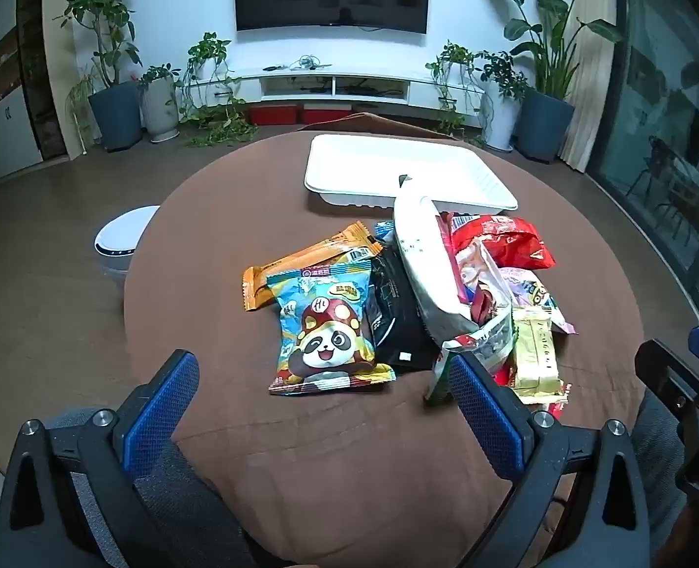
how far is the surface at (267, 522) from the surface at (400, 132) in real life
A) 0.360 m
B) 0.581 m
B)
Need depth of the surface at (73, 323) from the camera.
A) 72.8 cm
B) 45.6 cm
A)
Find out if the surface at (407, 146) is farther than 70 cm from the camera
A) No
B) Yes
A)
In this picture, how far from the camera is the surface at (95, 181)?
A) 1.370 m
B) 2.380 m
A)
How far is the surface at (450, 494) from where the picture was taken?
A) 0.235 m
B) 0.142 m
B)
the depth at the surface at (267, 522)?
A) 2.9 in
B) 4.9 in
B)
